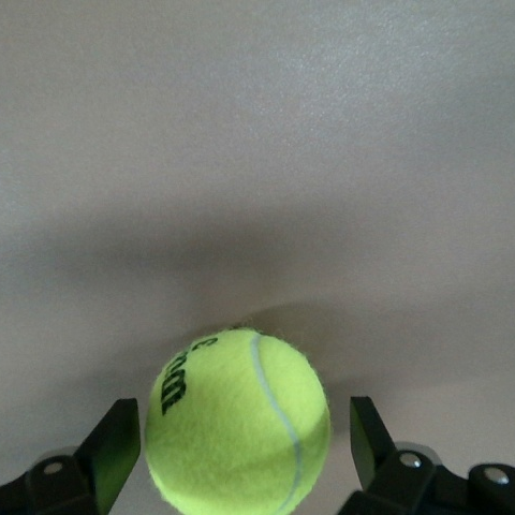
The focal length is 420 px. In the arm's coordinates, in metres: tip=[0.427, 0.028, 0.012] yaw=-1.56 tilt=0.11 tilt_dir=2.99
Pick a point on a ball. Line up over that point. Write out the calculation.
Ball: at (239, 422)
Going straight down, the gripper lands at: (244, 410)
Error right in the picture ≈ 0.001 m
Error up in the picture ≈ 0.019 m (measured in the arm's xy plane; from this camera angle, the point appears below the landing spot)
Picture right, in the arm's axes = (cos(yaw), sin(yaw)) = (cos(-1.56), sin(-1.56)) = (0.011, -1.000)
Picture up, in the arm's axes = (-sin(yaw), cos(yaw)) = (1.000, 0.011)
Move = error right * picture right + error up * picture up = 0.001 * (0.011, -1.000) + 0.019 * (1.000, 0.011) = (0.019, -0.001) m
New position = tip + move = (0.427, 0.028) + (0.019, -0.001) = (0.446, 0.027) m
Distance to move = sqrt(0.019^2 + (-0.001)^2) = 0.019 m
Lined up before moving (within 0.02 m)? 0.019 < 0.02, so yes
